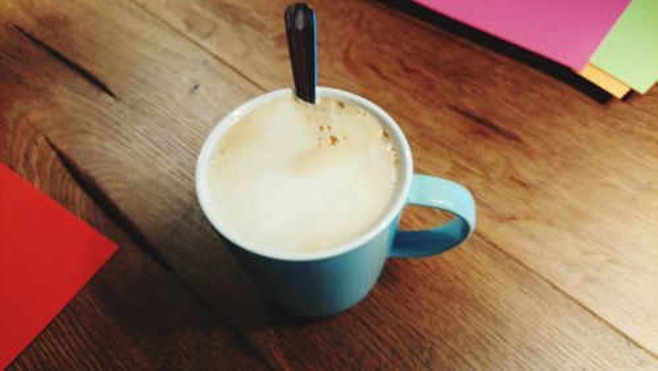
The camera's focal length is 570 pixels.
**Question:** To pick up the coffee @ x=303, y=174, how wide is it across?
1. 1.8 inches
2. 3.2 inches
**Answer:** 2

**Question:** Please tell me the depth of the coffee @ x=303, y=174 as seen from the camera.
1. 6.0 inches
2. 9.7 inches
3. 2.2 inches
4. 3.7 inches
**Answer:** 2

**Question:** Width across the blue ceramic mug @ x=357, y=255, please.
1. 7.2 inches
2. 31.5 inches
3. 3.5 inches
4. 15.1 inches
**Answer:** 3

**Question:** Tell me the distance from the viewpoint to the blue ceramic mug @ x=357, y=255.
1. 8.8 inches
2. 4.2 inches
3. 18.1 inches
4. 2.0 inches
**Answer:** 1

